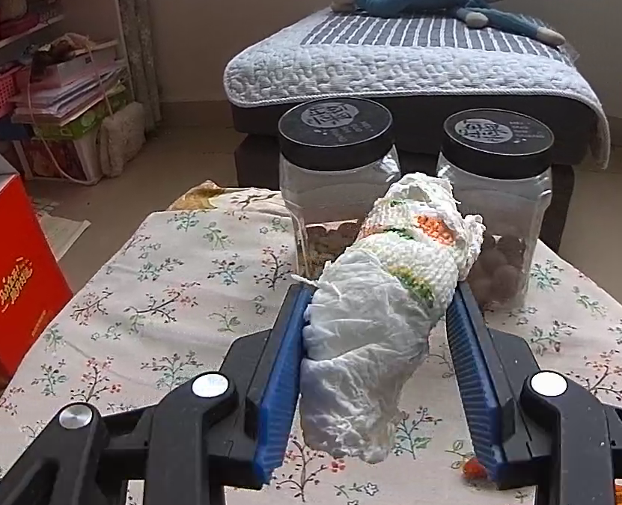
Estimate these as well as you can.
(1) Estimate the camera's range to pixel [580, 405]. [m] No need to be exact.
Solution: Maybe 0.07 m.
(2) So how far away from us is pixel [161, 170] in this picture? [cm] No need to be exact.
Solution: Looks like 123 cm.
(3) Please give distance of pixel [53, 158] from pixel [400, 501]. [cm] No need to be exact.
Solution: It comes to 126 cm.
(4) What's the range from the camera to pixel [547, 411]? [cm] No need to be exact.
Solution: I'd estimate 7 cm.
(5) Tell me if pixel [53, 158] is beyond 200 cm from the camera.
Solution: No
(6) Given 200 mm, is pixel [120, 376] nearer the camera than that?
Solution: No
